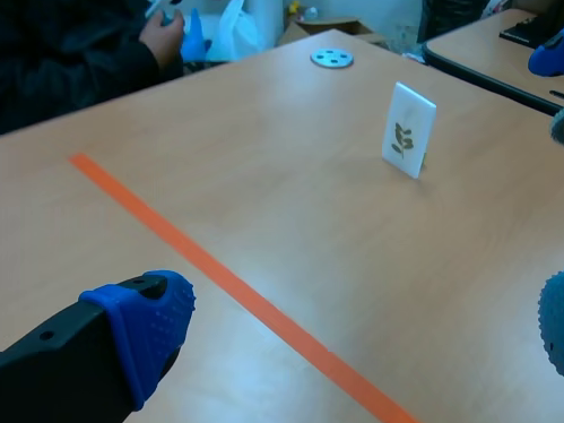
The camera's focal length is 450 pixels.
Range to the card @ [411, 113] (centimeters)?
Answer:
About 50.2cm
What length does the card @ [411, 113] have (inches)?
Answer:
About 3.4in
